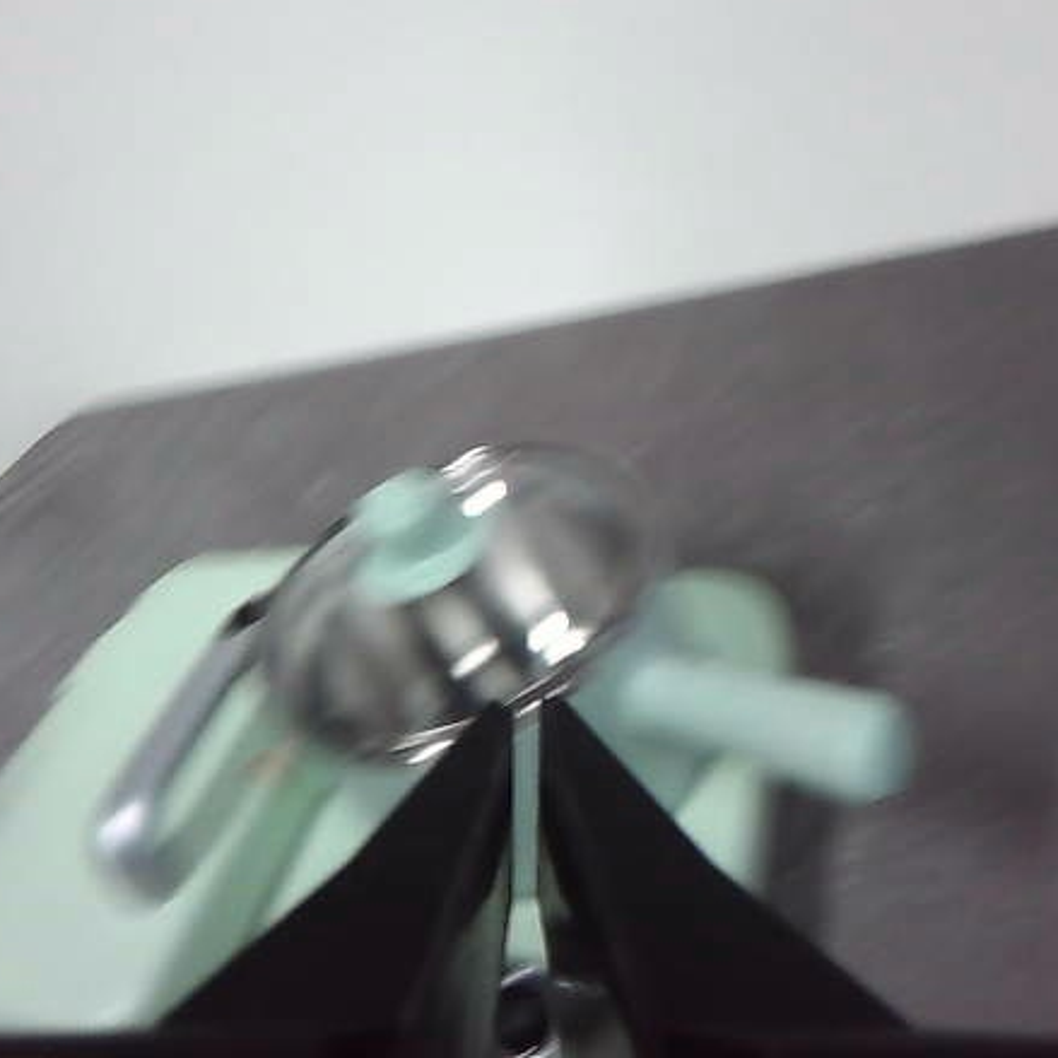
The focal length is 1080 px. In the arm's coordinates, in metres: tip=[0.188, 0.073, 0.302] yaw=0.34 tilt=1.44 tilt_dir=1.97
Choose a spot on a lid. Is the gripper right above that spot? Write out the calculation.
Lid: pixel (471, 582)
Going straight down, the gripper lands: below the image
Gap right in the image ~ -0.068 m
Gap up in the image ~ 0.217 m
Image right, in the arm's axes = (cos(yaw), sin(yaw)) = (cos(0.34), sin(0.34)) = (0.943, 0.333)
Image up, in the arm's axes = (-sin(yaw), cos(yaw)) = (-0.333, 0.943)
Move = gap right * image right + gap up * image up = -0.068 * (0.943, 0.333) + 0.217 * (-0.333, 0.943) = (-0.136, 0.182) m
Target = tip + move = (0.188, 0.073) + (-0.136, 0.182) = (0.052, 0.255) m
Length of the move = sqrt((-0.136)**2 + 0.182**2) = 0.227 m
Lined up (within 0.02 m)? 0.227 >= 0.02, so no
